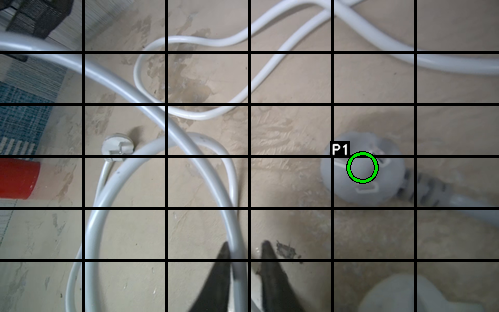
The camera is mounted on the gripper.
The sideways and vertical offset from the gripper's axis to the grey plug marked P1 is 5 cm right and 5 cm up.
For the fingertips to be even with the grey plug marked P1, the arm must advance 1 cm.
